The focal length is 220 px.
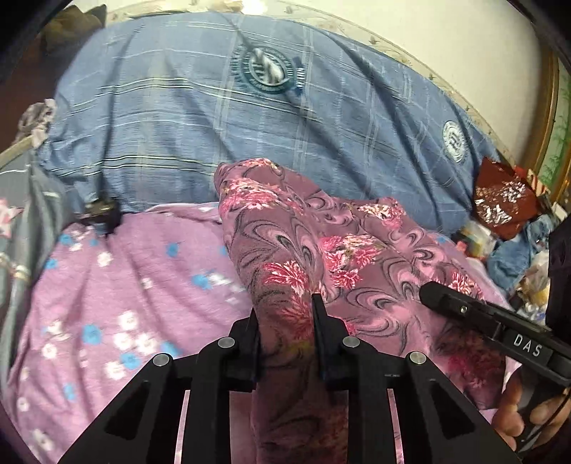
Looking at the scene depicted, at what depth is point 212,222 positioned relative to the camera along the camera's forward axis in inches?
12.58

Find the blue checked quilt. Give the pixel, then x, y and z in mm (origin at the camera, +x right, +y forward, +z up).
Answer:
(200, 118), at (-140, 288, 198)

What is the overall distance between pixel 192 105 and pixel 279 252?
0.32 meters

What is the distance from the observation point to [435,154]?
15.14 inches

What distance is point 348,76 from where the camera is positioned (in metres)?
0.31

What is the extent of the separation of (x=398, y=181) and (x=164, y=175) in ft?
1.44

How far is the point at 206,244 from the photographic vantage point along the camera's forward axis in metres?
0.30

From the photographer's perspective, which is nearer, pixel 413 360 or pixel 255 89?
pixel 413 360

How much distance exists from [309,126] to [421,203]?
0.30 m

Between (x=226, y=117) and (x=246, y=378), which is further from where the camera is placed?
(x=226, y=117)

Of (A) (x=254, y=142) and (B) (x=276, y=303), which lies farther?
(A) (x=254, y=142)

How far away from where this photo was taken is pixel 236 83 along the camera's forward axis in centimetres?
28.4

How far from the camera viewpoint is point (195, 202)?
1.072ft

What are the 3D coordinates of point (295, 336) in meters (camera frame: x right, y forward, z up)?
(0.003, 0.085, -0.038)

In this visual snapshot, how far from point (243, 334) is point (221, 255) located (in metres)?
0.22

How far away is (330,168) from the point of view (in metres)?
0.37

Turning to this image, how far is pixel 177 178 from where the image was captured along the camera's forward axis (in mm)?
308

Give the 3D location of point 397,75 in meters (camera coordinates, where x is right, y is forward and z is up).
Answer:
(0.227, 0.316, 0.348)
